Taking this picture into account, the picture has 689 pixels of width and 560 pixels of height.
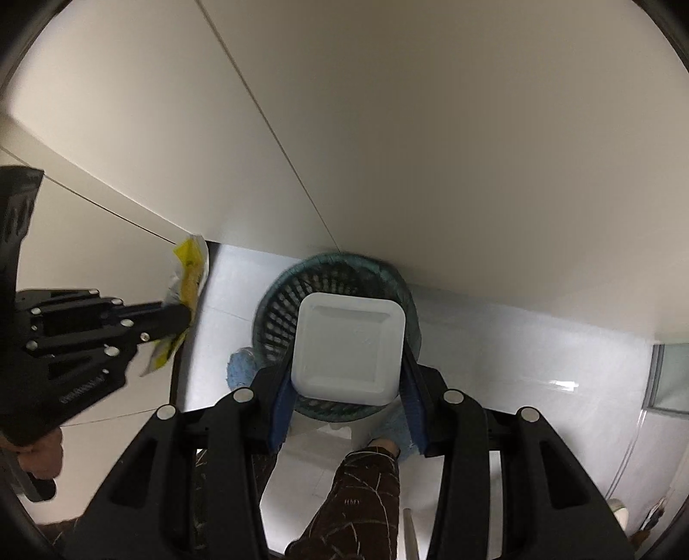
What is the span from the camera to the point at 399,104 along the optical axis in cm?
11.9

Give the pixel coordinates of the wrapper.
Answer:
(187,276)

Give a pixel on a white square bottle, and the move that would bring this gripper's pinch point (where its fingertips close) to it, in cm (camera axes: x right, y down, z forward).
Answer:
(349, 347), offset (-0.2, -1.2, -3.5)

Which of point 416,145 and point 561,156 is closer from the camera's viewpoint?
point 561,156

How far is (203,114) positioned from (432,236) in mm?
261

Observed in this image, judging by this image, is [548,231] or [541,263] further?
[541,263]

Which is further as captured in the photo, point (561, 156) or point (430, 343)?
point (430, 343)

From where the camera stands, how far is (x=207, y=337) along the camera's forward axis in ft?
2.341

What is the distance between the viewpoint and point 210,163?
0.752ft

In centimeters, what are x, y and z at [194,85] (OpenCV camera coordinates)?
(-10.3, -12.9, 11.6)

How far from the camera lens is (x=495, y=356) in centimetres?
59.1

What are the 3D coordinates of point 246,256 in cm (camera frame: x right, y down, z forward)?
(-30.8, -7.2, 74.0)

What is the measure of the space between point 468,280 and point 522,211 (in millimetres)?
260

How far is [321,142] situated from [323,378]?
15.8cm

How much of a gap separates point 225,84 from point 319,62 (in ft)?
0.220

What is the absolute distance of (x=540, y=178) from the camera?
0.134 m

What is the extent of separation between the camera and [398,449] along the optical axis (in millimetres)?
543

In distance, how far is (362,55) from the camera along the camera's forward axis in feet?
0.297

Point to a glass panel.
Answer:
(672, 375)

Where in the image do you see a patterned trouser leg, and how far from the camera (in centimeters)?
[362, 496], 35.2 centimeters

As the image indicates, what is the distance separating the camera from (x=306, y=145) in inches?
7.06
